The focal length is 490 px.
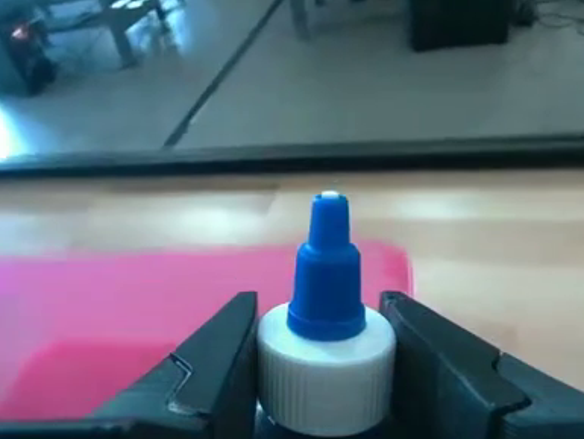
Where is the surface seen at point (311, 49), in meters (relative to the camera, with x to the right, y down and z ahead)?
(0.097, -0.848, 2.512)

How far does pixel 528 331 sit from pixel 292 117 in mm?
1832

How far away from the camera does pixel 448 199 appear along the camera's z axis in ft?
1.161

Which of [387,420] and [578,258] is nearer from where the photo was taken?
[387,420]

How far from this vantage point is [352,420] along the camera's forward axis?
8.3 centimetres

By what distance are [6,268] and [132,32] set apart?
11.025 feet

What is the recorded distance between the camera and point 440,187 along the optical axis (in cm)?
36.6

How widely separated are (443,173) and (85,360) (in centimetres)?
28.1

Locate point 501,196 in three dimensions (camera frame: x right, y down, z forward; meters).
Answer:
(0.144, -0.016, 0.344)

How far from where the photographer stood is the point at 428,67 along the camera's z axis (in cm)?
209.6

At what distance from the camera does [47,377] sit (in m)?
0.300

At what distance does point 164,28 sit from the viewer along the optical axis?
3.237 meters

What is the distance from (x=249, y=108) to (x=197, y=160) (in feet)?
5.870

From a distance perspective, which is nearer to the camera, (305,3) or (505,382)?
(505,382)

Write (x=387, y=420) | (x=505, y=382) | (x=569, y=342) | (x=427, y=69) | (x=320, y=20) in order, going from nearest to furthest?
(x=505, y=382) → (x=387, y=420) → (x=569, y=342) → (x=427, y=69) → (x=320, y=20)

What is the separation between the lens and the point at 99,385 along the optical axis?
0.941 feet

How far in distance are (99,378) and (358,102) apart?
1.847 m

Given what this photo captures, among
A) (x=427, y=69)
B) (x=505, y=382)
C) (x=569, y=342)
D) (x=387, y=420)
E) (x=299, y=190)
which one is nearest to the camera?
(x=505, y=382)

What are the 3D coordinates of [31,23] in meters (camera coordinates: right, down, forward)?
(-1.622, -1.215, 3.072)

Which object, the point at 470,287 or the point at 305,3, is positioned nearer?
the point at 470,287

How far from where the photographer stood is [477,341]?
8.1 cm

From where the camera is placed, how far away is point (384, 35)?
7.968ft

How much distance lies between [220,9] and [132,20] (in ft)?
1.852
